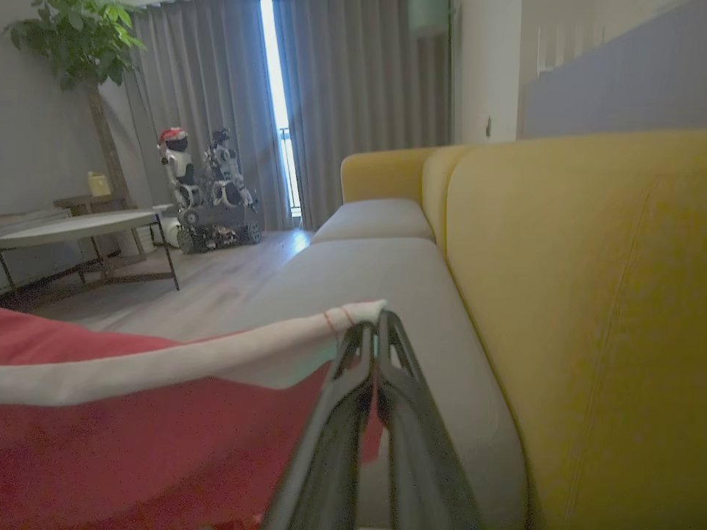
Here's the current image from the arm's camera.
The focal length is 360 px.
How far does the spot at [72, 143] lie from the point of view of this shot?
Somewhere near 2.97 m.
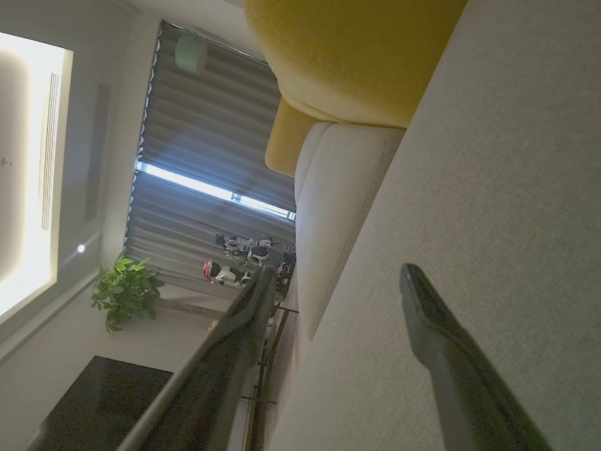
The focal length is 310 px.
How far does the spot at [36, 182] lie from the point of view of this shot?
Somewhere near 2.88 m.
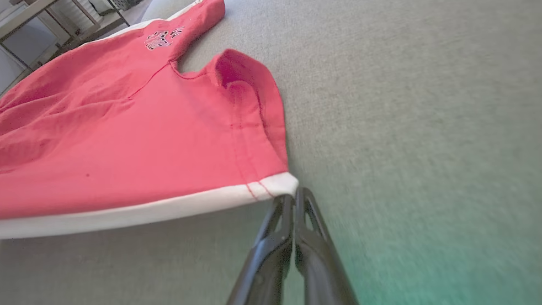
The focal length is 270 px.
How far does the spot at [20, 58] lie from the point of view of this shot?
Somewhere near 2.18 m.
